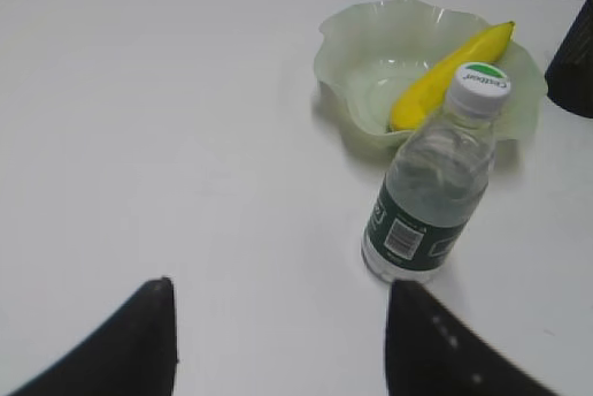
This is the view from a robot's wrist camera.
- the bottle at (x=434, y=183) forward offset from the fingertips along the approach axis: 8.4 inches
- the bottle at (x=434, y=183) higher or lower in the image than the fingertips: Higher
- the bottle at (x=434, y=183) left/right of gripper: Right
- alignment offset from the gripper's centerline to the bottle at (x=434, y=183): Right 3.8 inches, down 2.1 inches
